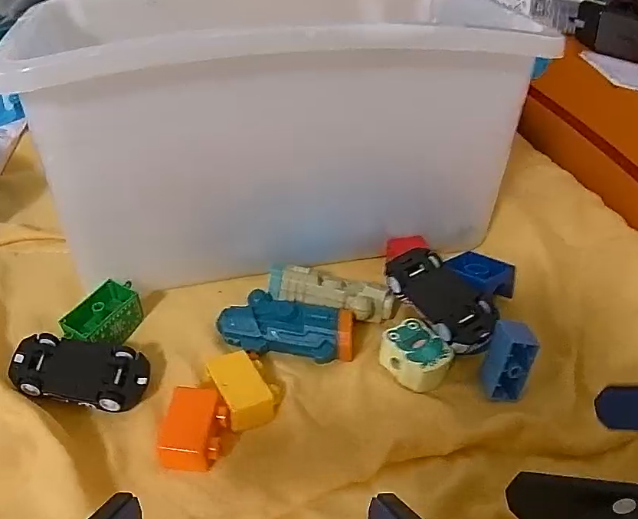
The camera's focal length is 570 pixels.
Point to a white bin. (270,139)
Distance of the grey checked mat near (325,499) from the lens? I can't see the grey checked mat here.
